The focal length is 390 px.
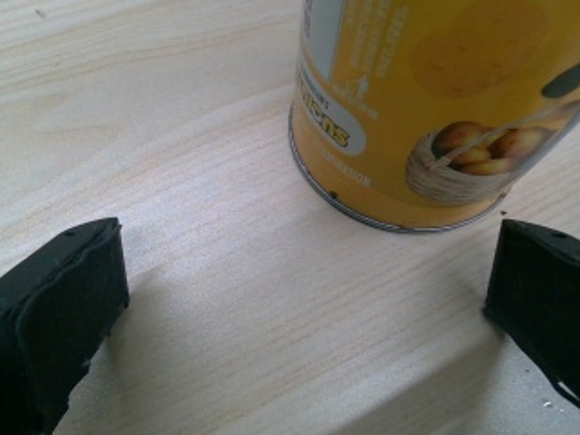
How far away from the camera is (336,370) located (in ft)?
0.314

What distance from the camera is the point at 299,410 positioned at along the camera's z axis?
0.092 metres

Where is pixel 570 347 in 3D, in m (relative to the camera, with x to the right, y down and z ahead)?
(0.050, 0.023, 0.072)

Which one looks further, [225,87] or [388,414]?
[225,87]

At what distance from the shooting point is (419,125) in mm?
76

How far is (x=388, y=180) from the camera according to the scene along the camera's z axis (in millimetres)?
94

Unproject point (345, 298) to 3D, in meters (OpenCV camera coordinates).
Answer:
(0.014, 0.021, 0.104)

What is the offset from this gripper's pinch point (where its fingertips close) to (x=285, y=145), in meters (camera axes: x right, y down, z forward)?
(-0.006, -0.030, 0.011)

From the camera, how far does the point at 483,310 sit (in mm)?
104

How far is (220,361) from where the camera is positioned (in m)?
0.095

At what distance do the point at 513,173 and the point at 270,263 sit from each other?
0.062m

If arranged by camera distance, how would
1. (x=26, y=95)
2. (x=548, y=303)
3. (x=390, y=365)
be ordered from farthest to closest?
(x=26, y=95), (x=390, y=365), (x=548, y=303)

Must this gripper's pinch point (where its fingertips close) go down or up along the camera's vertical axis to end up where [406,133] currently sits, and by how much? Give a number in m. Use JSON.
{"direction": "up", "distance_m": 0.024}

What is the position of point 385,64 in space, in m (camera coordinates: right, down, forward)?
(0.016, -0.027, 0.069)

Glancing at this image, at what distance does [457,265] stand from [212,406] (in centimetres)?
7.3

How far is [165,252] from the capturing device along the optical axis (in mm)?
107

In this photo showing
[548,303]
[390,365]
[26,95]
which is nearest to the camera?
[548,303]

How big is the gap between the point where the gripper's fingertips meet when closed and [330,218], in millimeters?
10

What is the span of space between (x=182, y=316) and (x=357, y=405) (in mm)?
48

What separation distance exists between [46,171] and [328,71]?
0.299 feet

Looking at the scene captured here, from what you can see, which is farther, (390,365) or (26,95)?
(26,95)

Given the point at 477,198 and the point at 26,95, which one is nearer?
the point at 477,198

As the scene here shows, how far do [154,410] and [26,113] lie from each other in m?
0.104

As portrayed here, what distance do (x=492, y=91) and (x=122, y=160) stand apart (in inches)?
3.96

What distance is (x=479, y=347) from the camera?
0.328ft

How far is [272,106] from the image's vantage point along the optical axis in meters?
0.131

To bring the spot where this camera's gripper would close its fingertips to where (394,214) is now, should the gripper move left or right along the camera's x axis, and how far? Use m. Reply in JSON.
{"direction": "right", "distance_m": 0.023}
